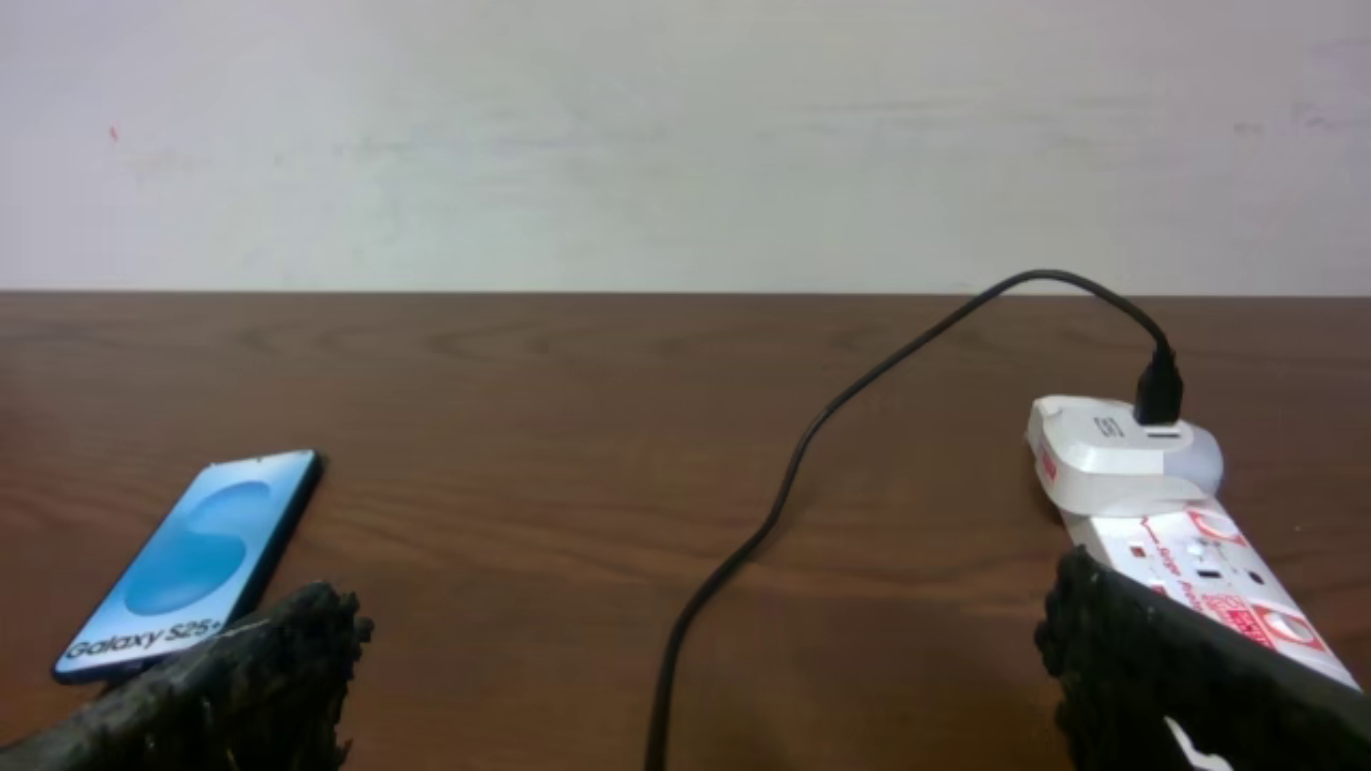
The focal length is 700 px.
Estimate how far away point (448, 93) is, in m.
0.581
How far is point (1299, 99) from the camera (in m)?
0.485
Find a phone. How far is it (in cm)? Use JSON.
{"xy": [193, 581], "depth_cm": 33.9}
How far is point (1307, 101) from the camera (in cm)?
48.5
